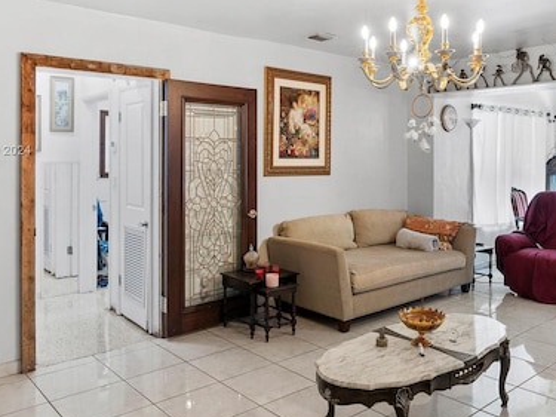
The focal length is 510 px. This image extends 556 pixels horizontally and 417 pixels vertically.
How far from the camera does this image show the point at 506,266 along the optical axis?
5.38 meters

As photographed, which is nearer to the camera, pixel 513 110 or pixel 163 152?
pixel 163 152

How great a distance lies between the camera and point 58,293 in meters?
5.85

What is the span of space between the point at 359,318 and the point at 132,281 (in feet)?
6.73

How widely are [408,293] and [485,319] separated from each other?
1482mm

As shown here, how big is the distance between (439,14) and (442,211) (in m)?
2.86

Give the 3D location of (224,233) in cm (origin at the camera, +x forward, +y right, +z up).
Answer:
(469, -47, -21)

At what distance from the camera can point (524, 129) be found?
296 inches

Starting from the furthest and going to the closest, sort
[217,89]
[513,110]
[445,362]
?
[513,110], [217,89], [445,362]

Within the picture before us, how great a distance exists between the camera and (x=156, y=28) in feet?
13.5

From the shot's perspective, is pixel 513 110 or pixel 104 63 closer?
pixel 104 63

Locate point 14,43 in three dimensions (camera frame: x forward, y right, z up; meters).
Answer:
(3.52, -1.79, 1.13)

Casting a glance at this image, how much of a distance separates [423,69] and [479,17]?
1371mm

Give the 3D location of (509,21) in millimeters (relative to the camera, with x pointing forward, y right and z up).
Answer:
(3938, 1909, 1537)

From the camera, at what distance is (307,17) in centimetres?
392

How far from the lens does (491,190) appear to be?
22.6 ft

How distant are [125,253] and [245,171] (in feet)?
4.30

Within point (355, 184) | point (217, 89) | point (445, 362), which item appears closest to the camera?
point (445, 362)

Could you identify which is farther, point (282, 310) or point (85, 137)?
point (85, 137)

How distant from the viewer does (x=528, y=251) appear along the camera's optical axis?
521cm

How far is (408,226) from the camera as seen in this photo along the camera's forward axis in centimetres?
555

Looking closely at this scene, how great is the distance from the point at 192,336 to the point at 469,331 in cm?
228

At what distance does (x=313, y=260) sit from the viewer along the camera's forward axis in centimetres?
444
